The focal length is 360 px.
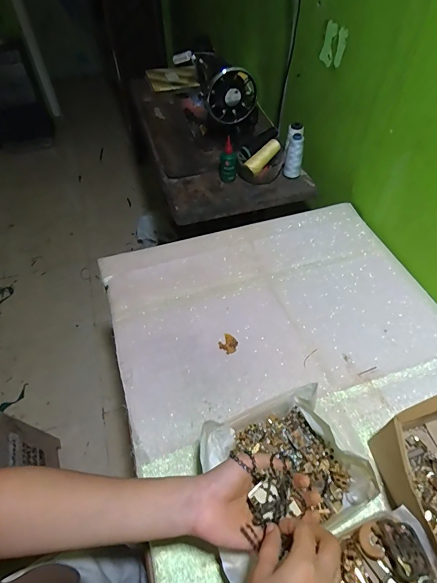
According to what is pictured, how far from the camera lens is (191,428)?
557 mm

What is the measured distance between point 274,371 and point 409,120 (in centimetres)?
50.8

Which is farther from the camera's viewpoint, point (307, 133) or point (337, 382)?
point (307, 133)

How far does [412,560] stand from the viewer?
379mm

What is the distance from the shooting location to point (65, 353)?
143.2 centimetres

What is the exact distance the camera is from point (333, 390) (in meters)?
0.58

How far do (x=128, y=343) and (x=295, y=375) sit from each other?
0.30 metres

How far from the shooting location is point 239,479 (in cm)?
37.6

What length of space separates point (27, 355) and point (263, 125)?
1.22 m

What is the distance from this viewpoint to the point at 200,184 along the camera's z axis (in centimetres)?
90.4

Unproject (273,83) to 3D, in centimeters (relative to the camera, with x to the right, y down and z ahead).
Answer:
(17.4, -66.3, 111.1)

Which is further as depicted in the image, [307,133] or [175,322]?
[307,133]

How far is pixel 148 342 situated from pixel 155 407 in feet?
0.40

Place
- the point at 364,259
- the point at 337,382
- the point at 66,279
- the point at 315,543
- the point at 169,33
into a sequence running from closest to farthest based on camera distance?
the point at 315,543, the point at 337,382, the point at 364,259, the point at 66,279, the point at 169,33

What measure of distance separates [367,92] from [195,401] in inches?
26.48

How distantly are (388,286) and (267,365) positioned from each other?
0.30m

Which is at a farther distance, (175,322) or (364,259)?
(364,259)

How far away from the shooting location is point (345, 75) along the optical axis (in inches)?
29.75

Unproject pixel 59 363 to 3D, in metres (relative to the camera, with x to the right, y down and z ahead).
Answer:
(-0.626, 0.282, 1.410)

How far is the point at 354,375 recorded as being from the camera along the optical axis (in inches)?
23.56

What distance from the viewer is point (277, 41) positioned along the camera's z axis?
1038mm

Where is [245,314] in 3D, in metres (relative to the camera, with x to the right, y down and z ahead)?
(0.053, 0.044, 0.685)

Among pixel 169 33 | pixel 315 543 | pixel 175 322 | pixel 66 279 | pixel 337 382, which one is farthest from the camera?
pixel 169 33
